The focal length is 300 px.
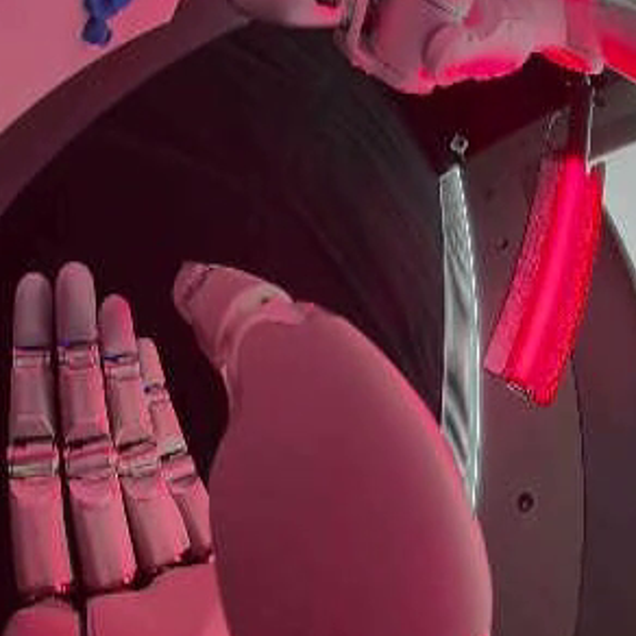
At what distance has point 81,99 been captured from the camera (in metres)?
0.233

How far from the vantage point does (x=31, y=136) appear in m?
0.180

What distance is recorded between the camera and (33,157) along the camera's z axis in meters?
0.204

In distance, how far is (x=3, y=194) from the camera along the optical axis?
0.178m

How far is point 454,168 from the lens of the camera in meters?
2.755
